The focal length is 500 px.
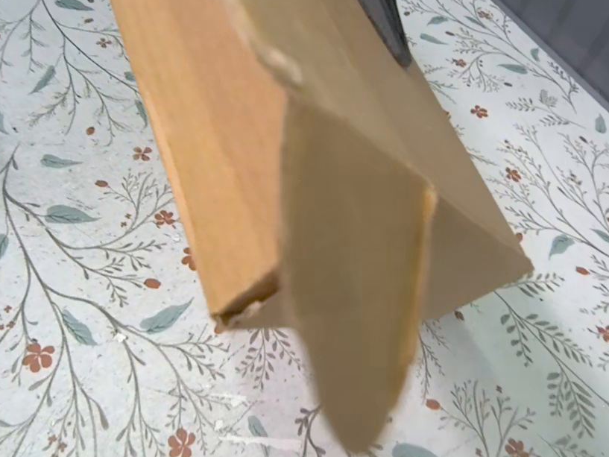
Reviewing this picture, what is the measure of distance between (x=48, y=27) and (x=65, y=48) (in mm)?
31

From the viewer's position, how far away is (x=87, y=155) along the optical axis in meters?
0.36

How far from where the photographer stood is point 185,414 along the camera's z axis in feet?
0.89

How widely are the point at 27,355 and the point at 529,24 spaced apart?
2.029 ft

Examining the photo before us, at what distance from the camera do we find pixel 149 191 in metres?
0.35

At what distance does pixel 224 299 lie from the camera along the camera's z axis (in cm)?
10.4

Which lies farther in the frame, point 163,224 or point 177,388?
point 163,224

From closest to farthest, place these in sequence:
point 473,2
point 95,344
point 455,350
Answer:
1. point 95,344
2. point 455,350
3. point 473,2

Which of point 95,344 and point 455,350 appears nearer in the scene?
point 95,344

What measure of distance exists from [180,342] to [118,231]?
0.276ft

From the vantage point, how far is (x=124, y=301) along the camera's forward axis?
30.2 cm

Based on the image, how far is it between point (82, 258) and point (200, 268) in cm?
23.4

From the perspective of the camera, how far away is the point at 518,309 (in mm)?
337

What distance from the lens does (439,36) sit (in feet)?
1.71

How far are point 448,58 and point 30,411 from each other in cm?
44.5

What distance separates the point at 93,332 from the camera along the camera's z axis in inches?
11.39

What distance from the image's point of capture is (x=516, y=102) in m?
0.47

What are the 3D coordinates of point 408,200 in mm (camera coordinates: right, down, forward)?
(17, -4, 81)

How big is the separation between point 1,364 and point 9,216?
0.09 metres

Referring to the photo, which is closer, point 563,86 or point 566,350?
point 566,350

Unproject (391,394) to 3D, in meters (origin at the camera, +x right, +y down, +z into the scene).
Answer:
(0.014, 0.025, 0.083)

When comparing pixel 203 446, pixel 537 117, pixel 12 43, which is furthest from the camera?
pixel 537 117

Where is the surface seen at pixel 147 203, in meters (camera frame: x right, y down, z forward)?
(-0.104, -0.017, 0.344)
